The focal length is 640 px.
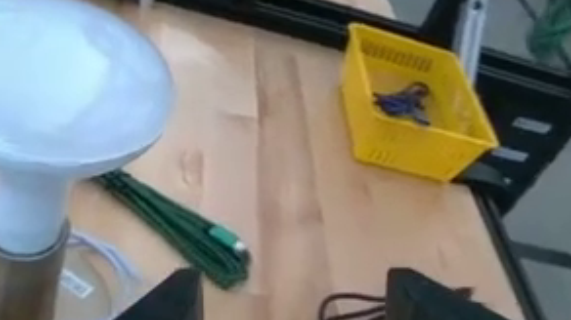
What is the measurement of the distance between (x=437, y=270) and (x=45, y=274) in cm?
29.7

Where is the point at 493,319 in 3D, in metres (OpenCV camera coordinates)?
(0.028, 0.021, 0.086)

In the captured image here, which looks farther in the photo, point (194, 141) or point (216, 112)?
point (216, 112)

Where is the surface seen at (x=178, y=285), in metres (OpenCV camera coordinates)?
(-0.016, 0.019, 0.096)

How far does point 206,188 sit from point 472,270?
0.21 metres

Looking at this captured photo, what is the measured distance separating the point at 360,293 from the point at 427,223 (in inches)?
5.03

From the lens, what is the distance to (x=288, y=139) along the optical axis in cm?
53.5

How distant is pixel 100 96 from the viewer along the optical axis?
21.7 centimetres

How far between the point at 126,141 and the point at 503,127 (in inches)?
25.10

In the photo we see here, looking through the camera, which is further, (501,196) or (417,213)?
(501,196)

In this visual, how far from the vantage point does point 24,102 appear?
0.666 ft

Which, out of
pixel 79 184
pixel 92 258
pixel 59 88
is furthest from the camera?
pixel 79 184

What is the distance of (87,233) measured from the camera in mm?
379

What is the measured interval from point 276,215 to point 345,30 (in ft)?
1.01

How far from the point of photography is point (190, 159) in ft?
1.55

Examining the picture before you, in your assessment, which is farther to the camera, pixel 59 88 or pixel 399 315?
pixel 59 88

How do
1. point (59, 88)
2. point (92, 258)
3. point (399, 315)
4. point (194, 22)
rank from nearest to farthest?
point (399, 315) < point (59, 88) < point (92, 258) < point (194, 22)

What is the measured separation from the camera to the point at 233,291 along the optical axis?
389 millimetres

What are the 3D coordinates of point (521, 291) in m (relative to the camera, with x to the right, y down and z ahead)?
(0.178, 0.101, 0.487)

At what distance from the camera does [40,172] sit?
19.6 centimetres

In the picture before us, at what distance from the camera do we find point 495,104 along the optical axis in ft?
2.45

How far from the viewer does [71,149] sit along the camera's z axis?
0.20m

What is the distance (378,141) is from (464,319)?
44.3 cm
